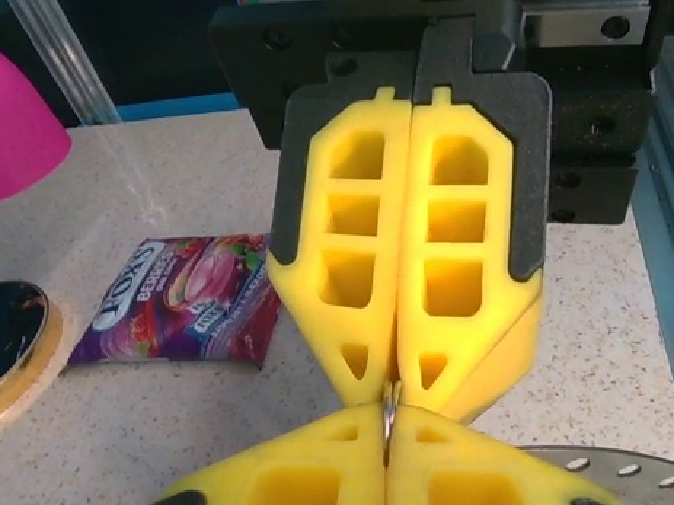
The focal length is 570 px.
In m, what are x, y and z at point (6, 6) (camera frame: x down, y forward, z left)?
(-0.311, 0.730, 0.416)

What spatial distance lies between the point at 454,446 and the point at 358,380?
0.025 metres

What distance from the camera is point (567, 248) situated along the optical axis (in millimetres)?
400

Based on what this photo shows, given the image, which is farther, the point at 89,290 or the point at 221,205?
the point at 221,205

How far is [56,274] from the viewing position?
544 mm

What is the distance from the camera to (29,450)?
0.396 m

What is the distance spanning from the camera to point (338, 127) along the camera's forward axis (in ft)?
0.363

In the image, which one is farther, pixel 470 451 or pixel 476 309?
pixel 476 309

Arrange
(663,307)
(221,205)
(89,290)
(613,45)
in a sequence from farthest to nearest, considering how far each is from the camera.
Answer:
(221,205), (89,290), (663,307), (613,45)

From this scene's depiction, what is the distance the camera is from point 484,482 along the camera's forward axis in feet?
0.235

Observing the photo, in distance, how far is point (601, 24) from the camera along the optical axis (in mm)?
116

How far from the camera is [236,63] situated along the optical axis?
134 mm

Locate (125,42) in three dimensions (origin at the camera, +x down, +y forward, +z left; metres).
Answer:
(-0.284, 0.774, 0.284)

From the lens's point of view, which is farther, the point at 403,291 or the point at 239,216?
the point at 239,216

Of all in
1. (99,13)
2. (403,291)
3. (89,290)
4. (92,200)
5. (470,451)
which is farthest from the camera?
(99,13)

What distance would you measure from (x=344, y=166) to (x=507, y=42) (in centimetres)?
4.0

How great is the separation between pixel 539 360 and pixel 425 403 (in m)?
0.272

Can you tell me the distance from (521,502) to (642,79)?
10.1 cm

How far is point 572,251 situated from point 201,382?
27.7 cm

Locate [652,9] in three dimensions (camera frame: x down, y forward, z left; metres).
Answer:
(-0.052, 0.113, -0.067)

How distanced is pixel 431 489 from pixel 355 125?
67 mm

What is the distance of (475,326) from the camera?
9.4 cm

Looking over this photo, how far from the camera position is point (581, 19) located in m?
0.116
